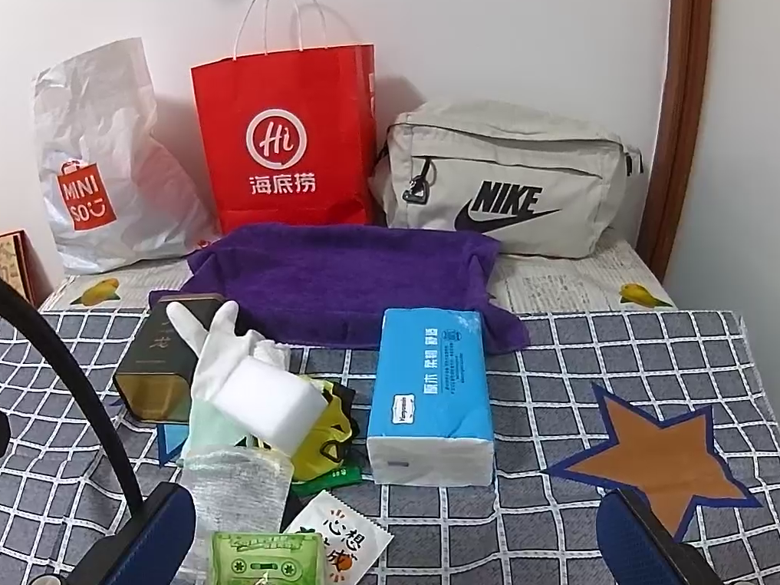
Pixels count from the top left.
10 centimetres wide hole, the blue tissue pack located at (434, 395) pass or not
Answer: yes
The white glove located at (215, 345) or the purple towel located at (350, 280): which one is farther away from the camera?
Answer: The purple towel is deeper.
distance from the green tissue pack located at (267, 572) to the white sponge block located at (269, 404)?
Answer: It's about 11.6 centimetres.
